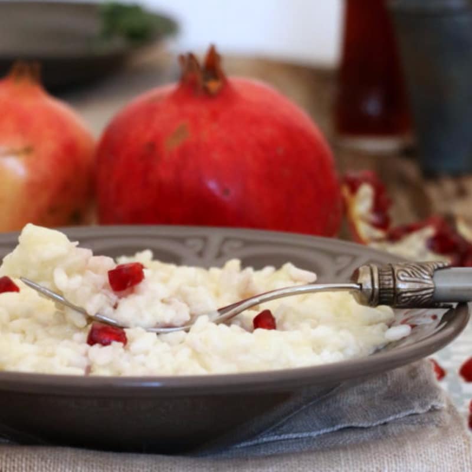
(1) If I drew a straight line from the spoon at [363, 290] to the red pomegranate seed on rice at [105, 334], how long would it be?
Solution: 7.6 cm.
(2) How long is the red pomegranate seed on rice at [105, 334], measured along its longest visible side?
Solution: 1.0 cm.
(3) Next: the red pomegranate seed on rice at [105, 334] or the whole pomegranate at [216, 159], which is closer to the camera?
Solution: The red pomegranate seed on rice.
